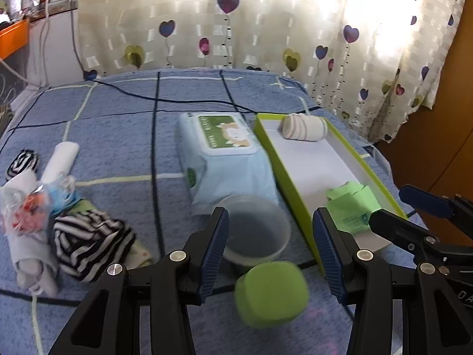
would the rolled beige sock at (304, 128) be more than 10 centimetres across
Return a boolean.
False
How far from the folded green cloth at (349, 205) is the green lid at (272, 293) in centimeters? Digits only.
19
Estimate the physical length of the rolled beige sock at (304, 128) from the picture. Use centimeters. Digits only.
9
please estimate depth for the green lid at (272, 293)
Use centimeters. Digits only.
14
